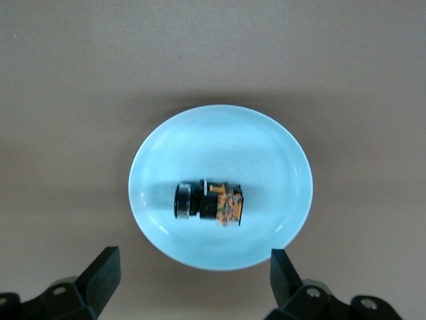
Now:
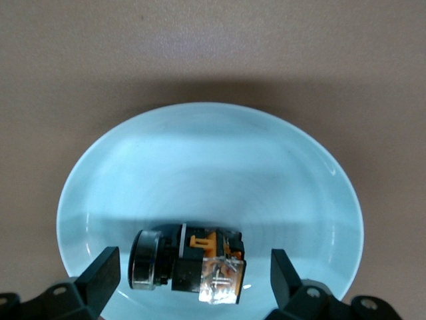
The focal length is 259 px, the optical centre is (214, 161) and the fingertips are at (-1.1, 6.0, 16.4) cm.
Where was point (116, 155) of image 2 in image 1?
[163, 138]
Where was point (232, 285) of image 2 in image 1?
[236, 213]
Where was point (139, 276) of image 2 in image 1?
[181, 208]
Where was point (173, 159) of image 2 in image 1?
[197, 140]
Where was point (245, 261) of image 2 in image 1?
[243, 197]
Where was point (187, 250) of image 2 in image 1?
[208, 192]
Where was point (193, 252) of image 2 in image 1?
[212, 193]
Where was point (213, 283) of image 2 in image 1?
[224, 212]
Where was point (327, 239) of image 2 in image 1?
[293, 189]
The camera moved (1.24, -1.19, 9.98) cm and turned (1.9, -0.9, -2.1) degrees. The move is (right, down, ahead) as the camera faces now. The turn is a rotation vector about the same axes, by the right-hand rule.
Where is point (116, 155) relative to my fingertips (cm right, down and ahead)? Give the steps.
Same point in image 1: (163, 138)
Lens distortion: small
Corrected for the turn = (163, 138) rotated by (-1.9, 0.9, 2.1) degrees = (168, 145)
Shift in x = 168 − 116 = 52 px
Pixels from centre = 168 − 214 = -46 px
Depth = (focal length × move right − pixels from centre × move ahead) ÷ shift = (259 × 1.24 − (-46) × 9.98) ÷ 52 = (321.16 − (-459.08)) ÷ 52 = 780.24 ÷ 52 = 15.0 cm
Right of the camera = (x − centre x) × depth ÷ focal length = (116 − 214) × 15.0 ÷ 259 = -5.7 cm
Down from the camera = (y − centre y) × depth ÷ focal length = (155 − 161) × 15.0 ÷ 259 = -0.3 cm
Offset = (right, down, depth) − fingertips = (-5.7, -0.3, 15.0) − (-1.1, 6.0, 16.4) = (-4.6, -6.3, -1.4) cm
Between the fingers? no
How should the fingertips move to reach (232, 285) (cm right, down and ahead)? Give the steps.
Same point in image 1: (236, 213)
Lens distortion: small
Corrected for the turn = (236, 213) rotated by (-1.9, 0.9, 2.1) degrees = (238, 223)
Shift in y = 223 − 285 = -62 px
Pixels from centre = 223 − 161 = 62 px
Depth = (focal length × move down − pixels from centre × move ahead) ÷ shift = (259 × (-1.19) − 62 × 9.98) ÷ (-62) = (-308.21 − 618.76) ÷ (-62) = -926.97 ÷ (-62) = 15.0 cm
Right of the camera = (x − centre x) × depth ÷ focal length = (232 − 214) × 15.0 ÷ 259 = 1.0 cm
Down from the camera = (y − centre y) × depth ÷ focal length = (285 − 161) × 15.0 ÷ 259 = 7.2 cm
Offset = (right, down, depth) − fingertips = (1.0, 7.2, 15.0) − (-1.1, 6.0, 16.4) = (2.1, 1.2, -1.4) cm
Between the fingers? maybe
